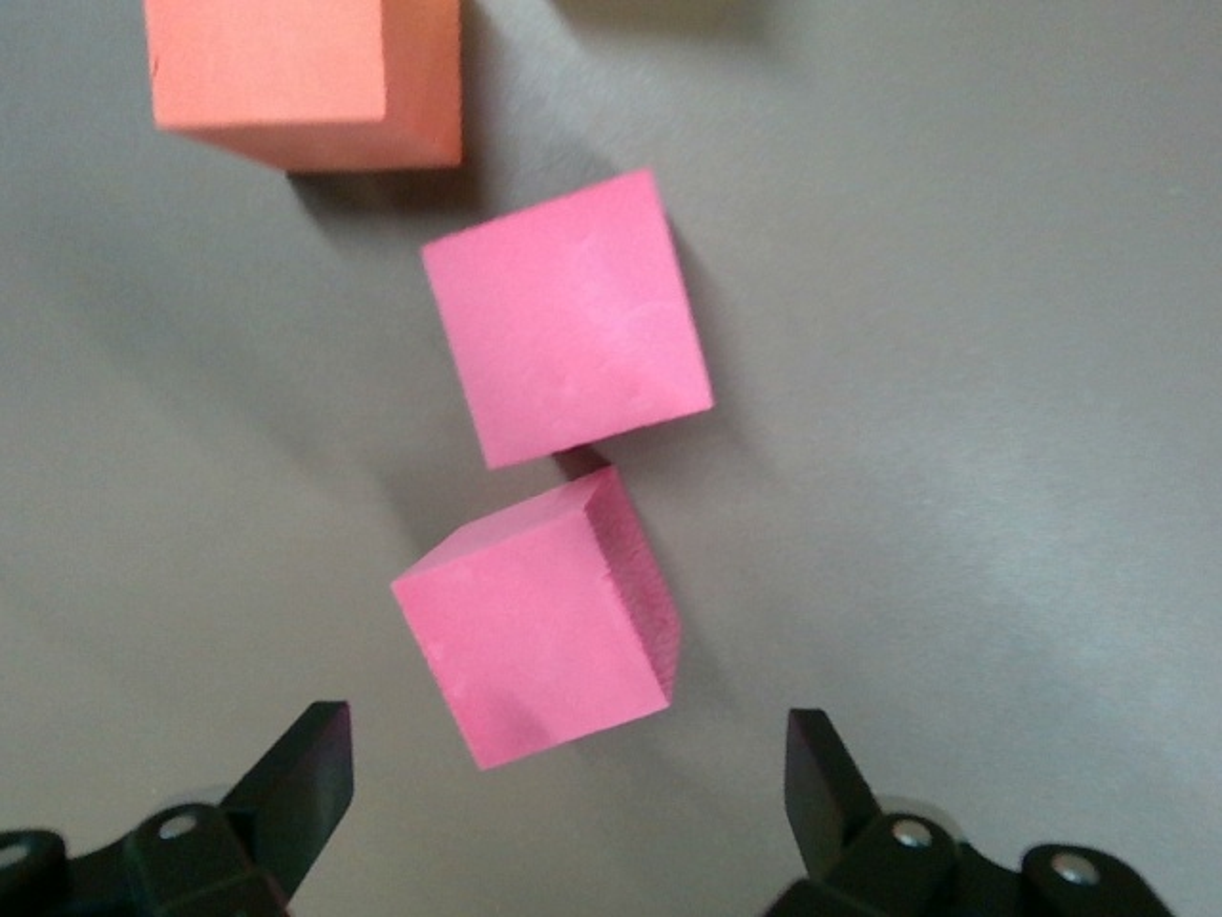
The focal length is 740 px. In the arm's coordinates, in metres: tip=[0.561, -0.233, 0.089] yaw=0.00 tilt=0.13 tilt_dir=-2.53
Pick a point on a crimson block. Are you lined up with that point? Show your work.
Crimson block: at (537, 640)
Where the gripper would land: (594, 672)
Error right in the picture ≈ -0.015 m
Error up in the picture ≈ 0.009 m
Picture right, in the arm's axes = (cos(yaw), sin(yaw)) = (cos(0.00), sin(0.00)) = (1.000, 0.000)
Picture up, in the arm's axes = (-sin(yaw), cos(yaw)) = (0.000, 1.000)
Move = error right × picture right + error up × picture up = -0.015 × (1.000, 0.000) + 0.009 × (0.000, 1.000) = (-0.015, 0.009) m
Goal = tip + move = (0.561, -0.233) + (-0.015, 0.009) = (0.546, -0.224) m
Length of the move = √((-0.015)² + 0.009²) = 0.017 m
Lined up (within 0.02 m)? 0.017 < 0.02, so yes
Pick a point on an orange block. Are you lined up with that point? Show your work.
Orange block: at (304, 75)
Where the gripper would land: (594, 672)
Error right in the picture ≈ -0.068 m
Error up in the picture ≈ 0.156 m
Picture right, in the arm's axes = (cos(yaw), sin(yaw)) = (cos(0.00), sin(0.00)) = (1.000, 0.000)
Picture up, in the arm's axes = (-sin(yaw), cos(yaw)) = (0.000, 1.000)
Move = error right × picture right + error up × picture up = -0.068 × (1.000, 0.000) + 0.156 × (0.000, 1.000) = (-0.068, 0.156) m
Goal = tip + move = (0.561, -0.233) + (-0.068, 0.156) = (0.493, -0.077) m
Length of the move = √((-0.068)² + 0.156²) = 0.170 m
Lined up (within 0.02 m)? 0.170 ≥ 0.02, so no
